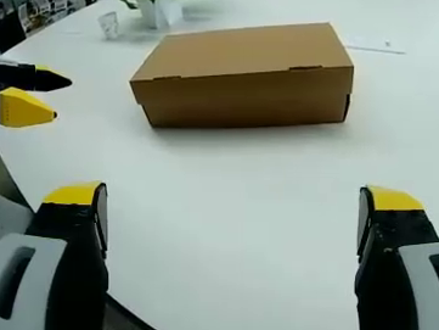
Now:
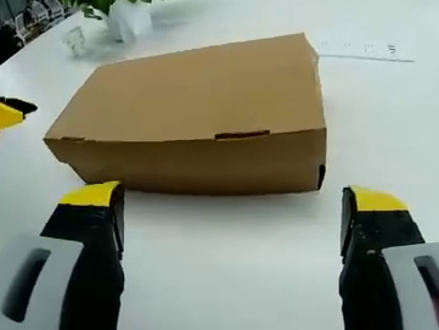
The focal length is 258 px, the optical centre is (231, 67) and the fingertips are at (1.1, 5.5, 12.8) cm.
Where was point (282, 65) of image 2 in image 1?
[314, 38]
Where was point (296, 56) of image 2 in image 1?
[324, 34]
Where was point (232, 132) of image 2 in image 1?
[297, 67]
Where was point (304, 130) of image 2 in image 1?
[340, 67]
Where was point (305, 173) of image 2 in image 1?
[334, 104]
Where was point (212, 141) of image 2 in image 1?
[284, 72]
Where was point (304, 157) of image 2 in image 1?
[336, 89]
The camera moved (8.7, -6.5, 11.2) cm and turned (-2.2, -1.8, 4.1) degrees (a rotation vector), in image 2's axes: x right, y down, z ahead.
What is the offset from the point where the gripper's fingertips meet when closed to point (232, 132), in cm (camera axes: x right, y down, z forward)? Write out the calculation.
Same point in image 1: (297, 67)
Lens distortion: small
With the camera's turn undone = (297, 67) rotated by (2.2, 1.8, -4.1) degrees = (305, 52)
Shift in y = 52 - 132 = -80 px
Pixels from centre = 52 - 67 = -15 px
Depth = (focal length × move down - pixels from centre × move ahead) / shift = (258 × (-6.5) - (-15) × 11.2) / (-80) = (-1677 - (-168)) / (-80) = -1509 / (-80) = 18.9 cm
Right of the camera = (x - centre x) × depth / focal length = (232 - 231) × 18.9 / 258 = 0.1 cm
Down from the camera = (y - centre y) × depth / focal length = (132 - 67) × 18.9 / 258 = 4.8 cm
From the fingertips = (right, down, depth) - fingertips = (0.1, 4.8, 18.9) - (1.1, 5.5, 12.8) = (-1.0, -0.7, 6.1) cm
If I closed now, would that point be between the fingertips? no
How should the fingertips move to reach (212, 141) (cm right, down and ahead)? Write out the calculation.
Same point in image 1: (284, 72)
Lens distortion: small
With the camera's turn undone = (284, 72) rotated by (2.2, 1.8, -4.1) degrees = (292, 58)
Shift in y = 58 - 141 = -83 px
Pixels from centre = 58 - 67 = -9 px
Depth = (focal length × move down - pixels from centre × move ahead) / shift = (258 × (-6.5) - (-9) × 11.2) / (-83) = (-1677 - (-100.8)) / (-83) = -1576.2 / (-83) = 19.0 cm
Right of the camera ≈ -1.4 cm
Down from the camera ≈ 5.6 cm
From the fingertips = (right, down, depth) - fingertips = (-1.4, 5.6, 19.0) - (1.1, 5.5, 12.8) = (-2.5, 0.1, 6.2) cm
If I closed now, would that point be between the fingertips? no
